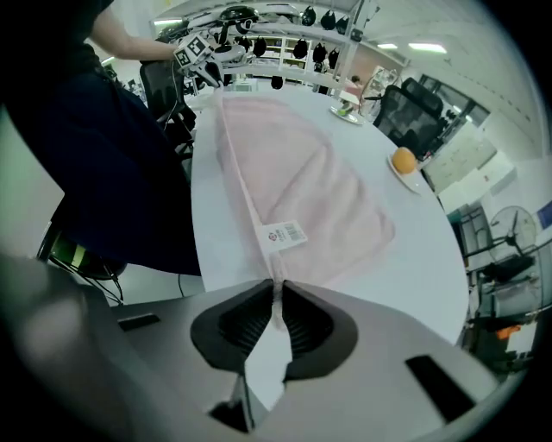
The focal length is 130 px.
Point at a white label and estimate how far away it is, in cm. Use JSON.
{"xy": [280, 235], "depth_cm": 17.8}
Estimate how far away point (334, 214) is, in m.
0.20
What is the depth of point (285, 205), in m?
0.20
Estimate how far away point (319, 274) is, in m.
0.16
